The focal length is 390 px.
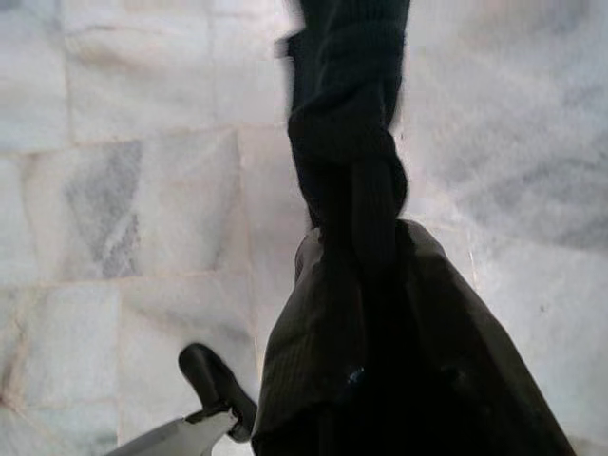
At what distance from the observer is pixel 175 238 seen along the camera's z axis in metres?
0.648

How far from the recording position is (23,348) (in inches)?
26.64

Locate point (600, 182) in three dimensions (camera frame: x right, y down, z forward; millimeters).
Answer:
(475, -68, 606)

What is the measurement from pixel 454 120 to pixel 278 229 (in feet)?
1.088

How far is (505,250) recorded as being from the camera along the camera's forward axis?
0.625 metres

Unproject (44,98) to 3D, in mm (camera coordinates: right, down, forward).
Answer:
(-422, -209, 631)

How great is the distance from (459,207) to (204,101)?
1.464ft

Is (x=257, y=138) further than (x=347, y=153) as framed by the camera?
Yes

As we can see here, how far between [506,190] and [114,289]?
2.208ft

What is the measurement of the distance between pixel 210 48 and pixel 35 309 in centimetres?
53.4

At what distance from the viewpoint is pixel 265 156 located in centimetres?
62.6

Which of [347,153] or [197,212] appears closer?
[347,153]

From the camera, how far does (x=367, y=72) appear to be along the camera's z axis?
0.313 ft

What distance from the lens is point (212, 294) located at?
25.65 inches

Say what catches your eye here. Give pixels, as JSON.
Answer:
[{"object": "dark garment", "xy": [352, 191]}]

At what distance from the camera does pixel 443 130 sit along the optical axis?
2.008 ft

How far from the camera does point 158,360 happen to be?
665mm
